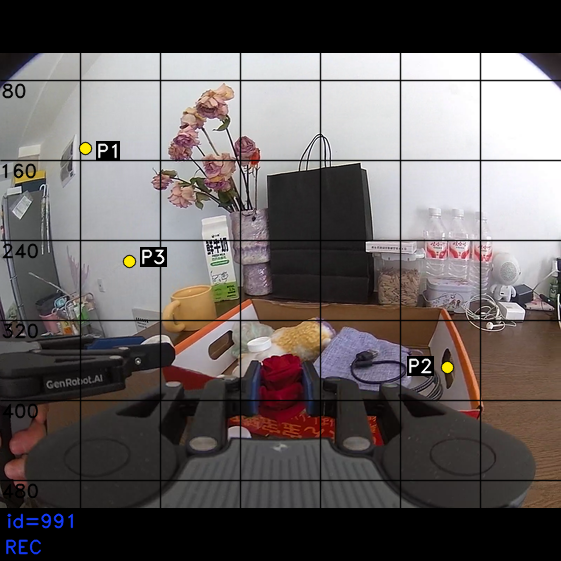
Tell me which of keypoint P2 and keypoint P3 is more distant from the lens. Keypoint P3.
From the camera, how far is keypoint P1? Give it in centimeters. Approximately 112.9 cm.
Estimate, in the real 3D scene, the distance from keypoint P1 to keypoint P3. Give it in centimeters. Approximately 98.7 cm.
